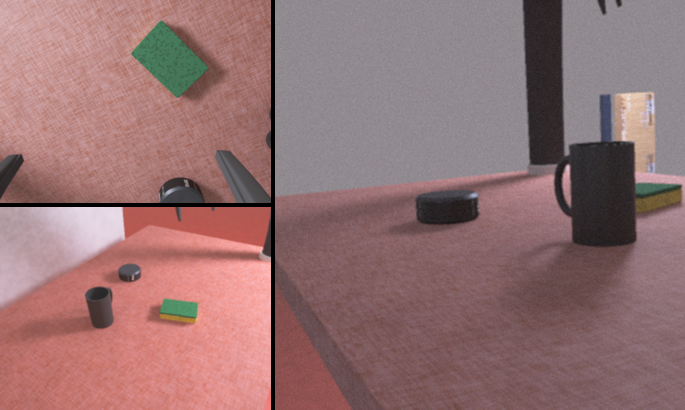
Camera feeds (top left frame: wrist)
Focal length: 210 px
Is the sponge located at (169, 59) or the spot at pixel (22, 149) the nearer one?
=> Pretty sure it's the sponge located at (169, 59).
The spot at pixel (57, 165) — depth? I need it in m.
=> It's about 0.421 m away.
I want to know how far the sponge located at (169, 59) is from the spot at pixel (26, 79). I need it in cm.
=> That's roughly 25.4 cm.
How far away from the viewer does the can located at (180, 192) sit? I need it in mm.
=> It's roughly 380 mm from the lens.
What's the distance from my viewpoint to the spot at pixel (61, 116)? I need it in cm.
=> Estimated at 39.2 cm.
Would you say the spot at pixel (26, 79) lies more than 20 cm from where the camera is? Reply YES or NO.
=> YES
